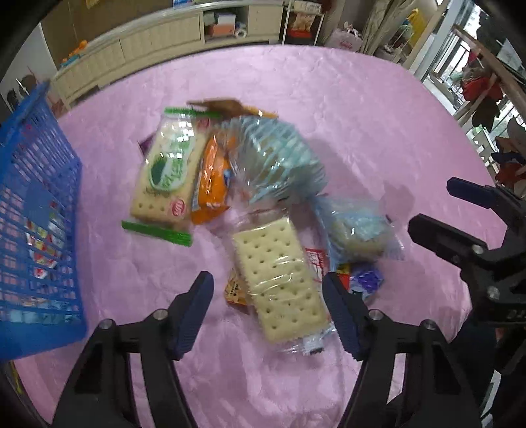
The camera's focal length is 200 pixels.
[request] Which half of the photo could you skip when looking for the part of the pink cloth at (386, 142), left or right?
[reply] Left.
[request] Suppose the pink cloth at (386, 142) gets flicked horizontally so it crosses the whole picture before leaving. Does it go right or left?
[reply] Left.
